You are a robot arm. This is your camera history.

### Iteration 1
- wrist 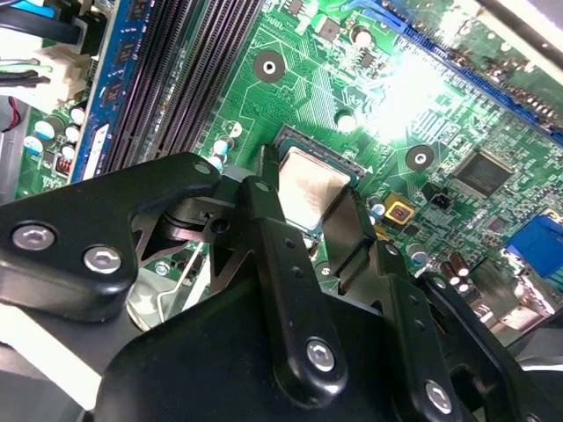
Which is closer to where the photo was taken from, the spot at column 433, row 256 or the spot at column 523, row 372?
The spot at column 523, row 372
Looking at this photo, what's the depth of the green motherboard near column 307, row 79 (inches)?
5.4 inches
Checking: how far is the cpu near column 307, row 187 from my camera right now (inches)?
6.1 inches

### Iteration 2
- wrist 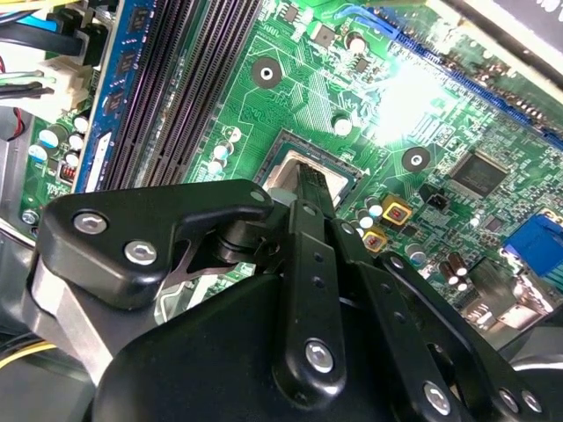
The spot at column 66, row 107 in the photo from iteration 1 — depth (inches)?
5.5 inches
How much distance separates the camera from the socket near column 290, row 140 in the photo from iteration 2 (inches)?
5.9 inches

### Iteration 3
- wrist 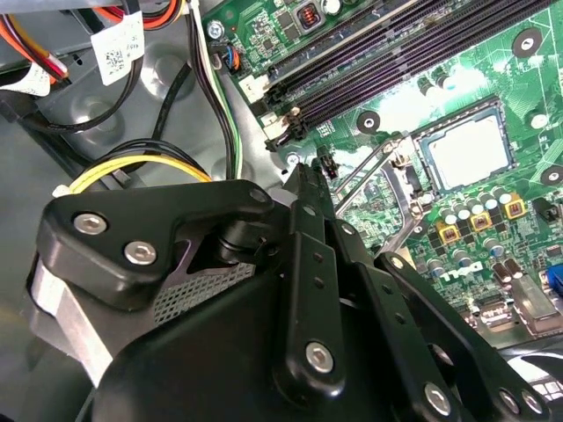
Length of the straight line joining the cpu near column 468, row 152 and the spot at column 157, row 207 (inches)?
6.2 inches
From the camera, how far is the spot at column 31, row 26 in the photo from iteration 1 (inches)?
3.8 inches

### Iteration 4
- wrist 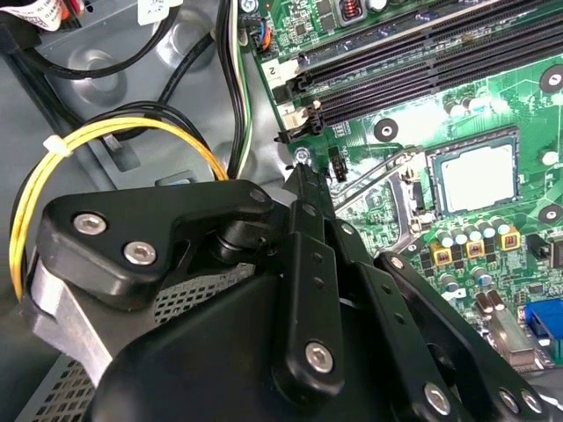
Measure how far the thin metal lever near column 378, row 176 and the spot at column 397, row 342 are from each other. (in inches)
4.8 inches
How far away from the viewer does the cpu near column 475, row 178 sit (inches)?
6.8 inches
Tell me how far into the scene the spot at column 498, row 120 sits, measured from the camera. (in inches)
6.5 inches

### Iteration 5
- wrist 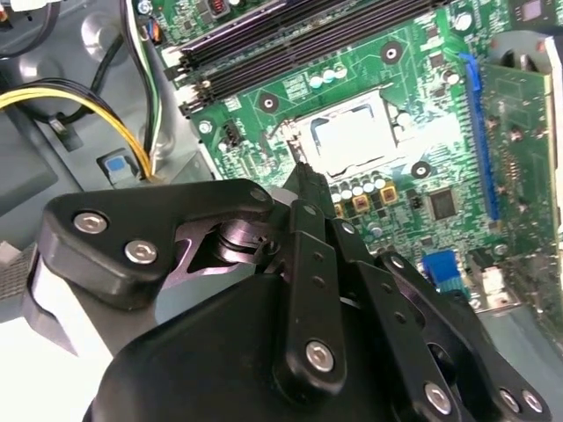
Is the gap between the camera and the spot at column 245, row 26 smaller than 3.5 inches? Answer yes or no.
No
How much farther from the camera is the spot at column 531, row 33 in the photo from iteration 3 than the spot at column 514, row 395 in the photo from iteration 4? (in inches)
2.8 inches
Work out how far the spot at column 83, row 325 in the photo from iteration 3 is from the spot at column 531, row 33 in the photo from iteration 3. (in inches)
7.8 inches
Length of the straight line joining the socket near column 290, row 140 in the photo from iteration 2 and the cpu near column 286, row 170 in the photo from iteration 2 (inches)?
0.5 inches
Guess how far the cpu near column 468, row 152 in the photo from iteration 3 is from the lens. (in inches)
7.0 inches
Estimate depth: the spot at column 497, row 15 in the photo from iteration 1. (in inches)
2.4 inches
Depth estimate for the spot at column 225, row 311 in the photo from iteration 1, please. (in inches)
2.8 inches
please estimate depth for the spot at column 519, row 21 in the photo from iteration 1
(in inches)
2.5 inches
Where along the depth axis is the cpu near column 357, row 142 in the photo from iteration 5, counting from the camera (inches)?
8.4 inches
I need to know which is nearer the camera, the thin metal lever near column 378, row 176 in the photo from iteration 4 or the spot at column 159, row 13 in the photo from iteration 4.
The spot at column 159, row 13 in the photo from iteration 4
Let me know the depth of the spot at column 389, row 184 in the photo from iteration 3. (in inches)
7.7 inches
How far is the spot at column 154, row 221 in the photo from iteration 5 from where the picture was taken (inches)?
3.3 inches
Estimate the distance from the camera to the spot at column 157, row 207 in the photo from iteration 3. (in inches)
3.4 inches
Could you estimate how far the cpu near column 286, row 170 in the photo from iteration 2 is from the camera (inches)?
6.1 inches
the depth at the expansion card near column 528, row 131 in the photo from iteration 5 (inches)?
6.0 inches
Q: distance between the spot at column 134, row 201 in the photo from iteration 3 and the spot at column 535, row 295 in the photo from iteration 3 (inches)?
9.3 inches
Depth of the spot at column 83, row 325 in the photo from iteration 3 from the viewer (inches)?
2.7 inches
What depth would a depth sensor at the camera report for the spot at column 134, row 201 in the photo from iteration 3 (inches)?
3.4 inches
